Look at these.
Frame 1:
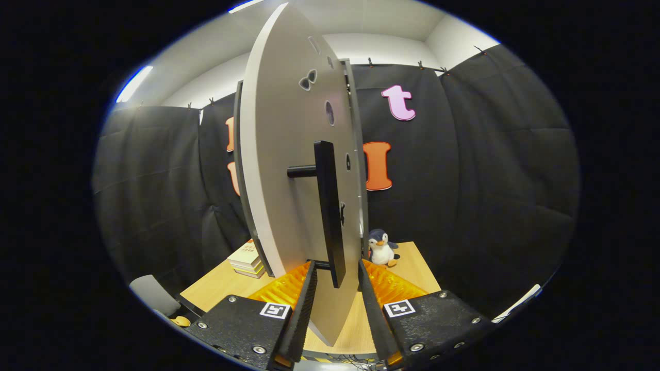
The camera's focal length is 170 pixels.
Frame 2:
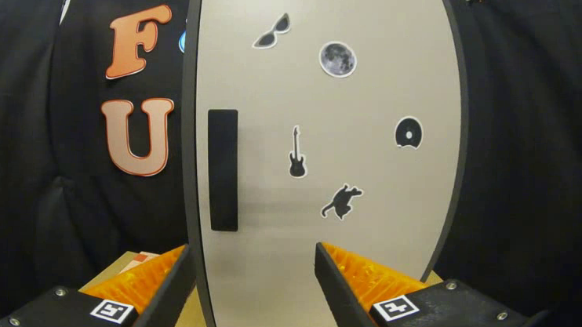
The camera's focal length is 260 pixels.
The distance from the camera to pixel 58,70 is 70.3cm.
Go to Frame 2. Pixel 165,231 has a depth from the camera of 92.6cm.
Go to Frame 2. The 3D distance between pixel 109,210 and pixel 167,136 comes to 49.1cm.
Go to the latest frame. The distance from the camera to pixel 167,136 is 84.9cm.
